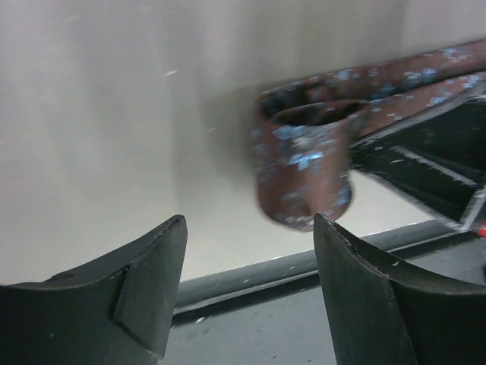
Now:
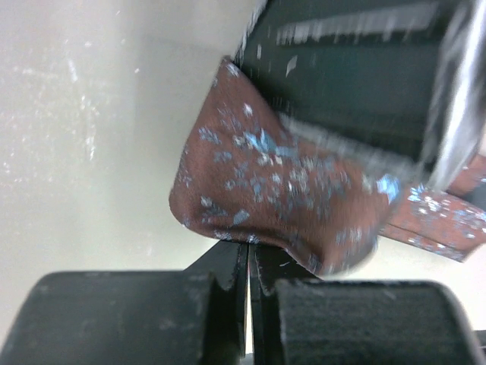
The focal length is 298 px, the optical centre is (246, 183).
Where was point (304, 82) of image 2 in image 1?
moved
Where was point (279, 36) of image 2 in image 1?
moved
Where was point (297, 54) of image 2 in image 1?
moved
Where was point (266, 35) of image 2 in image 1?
moved
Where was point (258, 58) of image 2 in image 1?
moved
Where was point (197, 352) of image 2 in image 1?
on the gripper
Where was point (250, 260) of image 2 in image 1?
on the gripper
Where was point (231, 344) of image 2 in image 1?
on the gripper
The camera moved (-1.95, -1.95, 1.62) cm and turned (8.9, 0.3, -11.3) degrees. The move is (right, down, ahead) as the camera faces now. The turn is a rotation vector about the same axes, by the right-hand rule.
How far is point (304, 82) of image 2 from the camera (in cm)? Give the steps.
In image 1: it moved, so can't triangulate
Depth: about 8.2 cm
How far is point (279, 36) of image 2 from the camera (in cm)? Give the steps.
In image 1: it moved, so can't triangulate
Depth: about 8.7 cm
